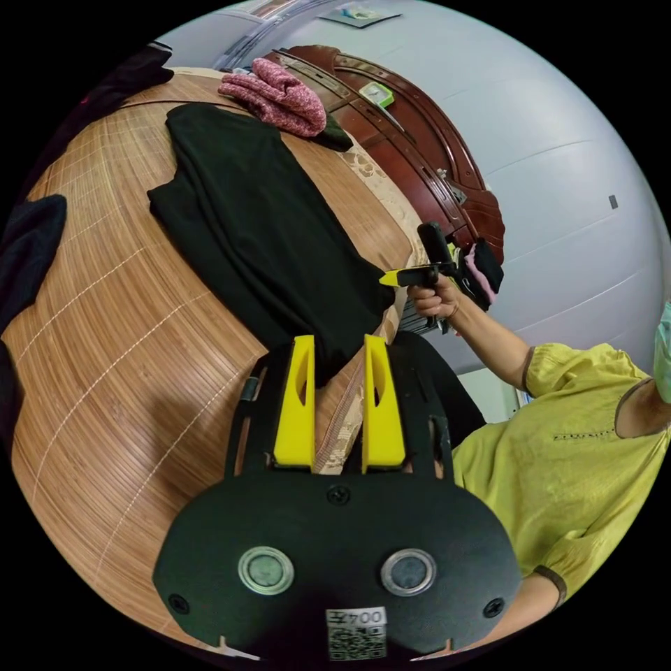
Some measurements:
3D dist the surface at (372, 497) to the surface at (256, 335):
0.200 meters.
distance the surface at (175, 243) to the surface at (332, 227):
0.326 meters.
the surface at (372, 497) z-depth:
0.045 meters.
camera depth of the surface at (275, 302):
0.232 meters.
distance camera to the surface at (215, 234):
0.195 meters.
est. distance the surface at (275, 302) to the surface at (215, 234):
0.119 meters.
